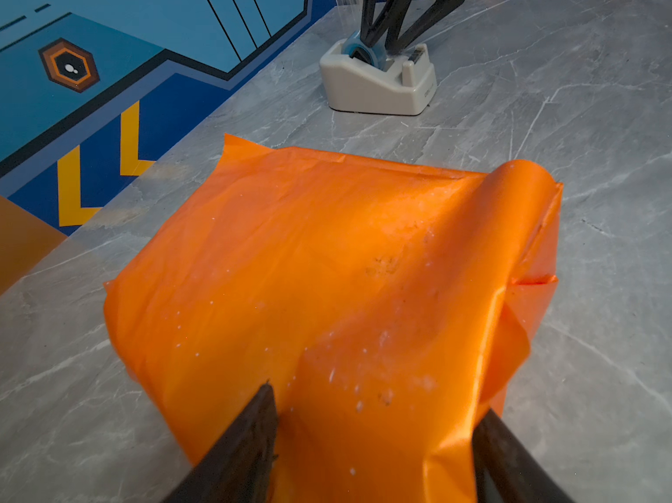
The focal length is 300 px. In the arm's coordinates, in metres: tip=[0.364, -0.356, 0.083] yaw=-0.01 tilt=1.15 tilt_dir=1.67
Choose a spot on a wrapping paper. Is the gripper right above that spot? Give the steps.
Wrapping paper: at (344, 260)
Where the gripper would land: (369, 401)
Error right in the picture ≈ -0.007 m
Error up in the picture ≈ 0.045 m
Picture right, in the arm's axes = (cos(yaw), sin(yaw)) = (cos(-0.01), sin(-0.01)) = (1.000, -0.010)
Picture up, in the arm's axes = (-sin(yaw), cos(yaw)) = (0.010, 1.000)
Move = error right * picture right + error up * picture up = -0.007 * (1.000, -0.010) + 0.045 * (0.010, 1.000) = (-0.007, 0.045) m
Target = tip + move = (0.364, -0.356) + (-0.007, 0.045) = (0.357, -0.311) m
Distance to move = sqrt((-0.007)^2 + 0.045^2) = 0.046 m
Lined up (within 0.02 m)? 0.046 >= 0.02, so no
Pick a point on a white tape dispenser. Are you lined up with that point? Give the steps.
White tape dispenser: at (375, 81)
Where the gripper would land: (369, 401)
Error right in the picture ≈ -0.003 m
Error up in the picture ≈ 0.272 m
Picture right, in the arm's axes = (cos(yaw), sin(yaw)) = (cos(-0.01), sin(-0.01)) = (1.000, -0.010)
Picture up, in the arm's axes = (-sin(yaw), cos(yaw)) = (0.010, 1.000)
Move = error right * picture right + error up * picture up = -0.003 * (1.000, -0.010) + 0.272 * (0.010, 1.000) = (0.000, 0.272) m
Target = tip + move = (0.364, -0.356) + (0.000, 0.272) = (0.364, -0.084) m
Distance to move = sqrt(0.000^2 + 0.272^2) = 0.272 m
Lined up (within 0.02 m)? 0.272 >= 0.02, so no
